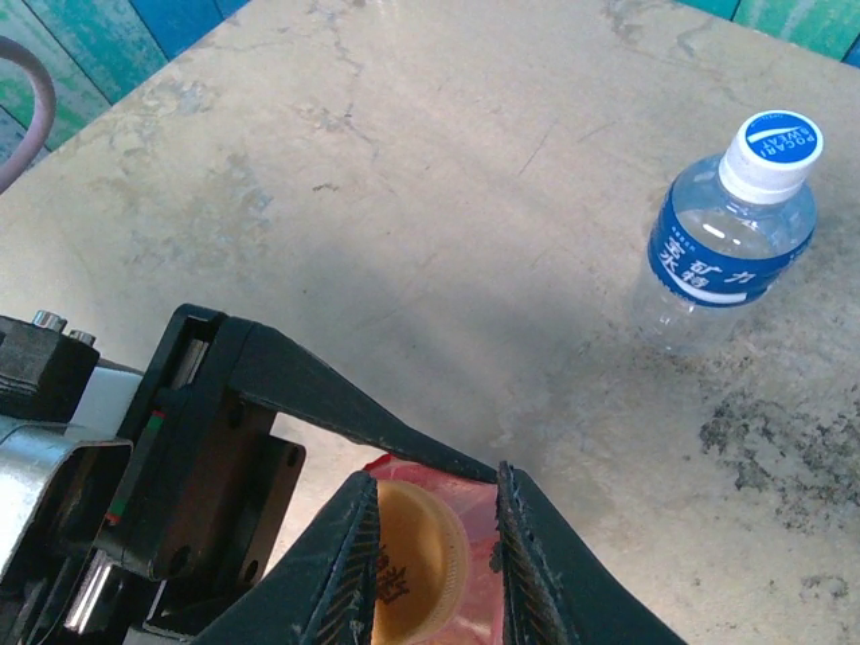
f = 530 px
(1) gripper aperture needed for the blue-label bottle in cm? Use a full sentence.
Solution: The blue-label bottle measures 6.1 cm across.
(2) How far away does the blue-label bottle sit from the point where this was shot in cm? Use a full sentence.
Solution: The z-distance from the camera to the blue-label bottle is 22.3 cm.
